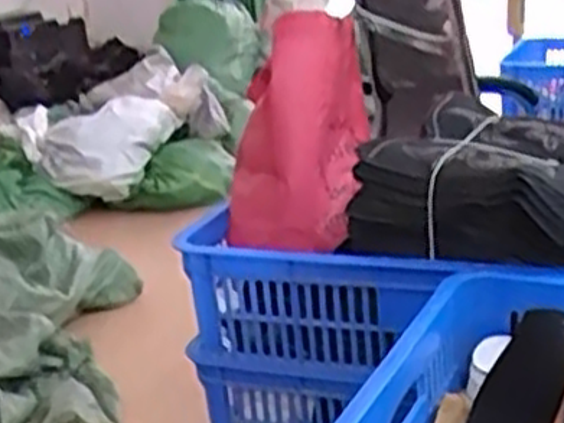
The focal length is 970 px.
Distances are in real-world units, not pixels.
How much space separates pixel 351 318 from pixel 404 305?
6.4 centimetres

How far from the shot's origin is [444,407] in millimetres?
838

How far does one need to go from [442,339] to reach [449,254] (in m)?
0.103

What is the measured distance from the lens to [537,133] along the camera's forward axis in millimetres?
998

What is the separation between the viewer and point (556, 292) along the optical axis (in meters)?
0.926

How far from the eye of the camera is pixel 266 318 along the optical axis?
1.085m

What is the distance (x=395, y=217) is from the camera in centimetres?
101.2

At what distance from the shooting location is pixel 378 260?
39.51 inches

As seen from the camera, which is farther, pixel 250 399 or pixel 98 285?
pixel 98 285

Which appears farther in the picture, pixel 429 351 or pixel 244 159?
pixel 244 159

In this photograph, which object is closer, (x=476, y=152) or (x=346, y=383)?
(x=476, y=152)

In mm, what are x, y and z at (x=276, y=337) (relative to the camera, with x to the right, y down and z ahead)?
(-6, 141, 1093)

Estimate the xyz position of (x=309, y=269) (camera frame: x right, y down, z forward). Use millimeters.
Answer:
(29, 62, 1038)

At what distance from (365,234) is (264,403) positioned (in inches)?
9.35

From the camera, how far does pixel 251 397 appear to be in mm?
1123

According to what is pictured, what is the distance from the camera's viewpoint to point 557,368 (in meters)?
0.850

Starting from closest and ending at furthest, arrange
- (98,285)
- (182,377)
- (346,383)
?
(346,383), (98,285), (182,377)

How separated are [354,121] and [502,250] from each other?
37.2cm

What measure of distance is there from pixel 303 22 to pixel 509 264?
1.139 ft

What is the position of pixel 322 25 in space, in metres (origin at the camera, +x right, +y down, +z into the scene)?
(0.044, -0.204, 1.064)

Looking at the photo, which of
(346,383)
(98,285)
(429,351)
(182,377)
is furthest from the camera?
(182,377)

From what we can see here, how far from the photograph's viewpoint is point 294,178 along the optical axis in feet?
3.583

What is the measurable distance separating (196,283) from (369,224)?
0.666 ft
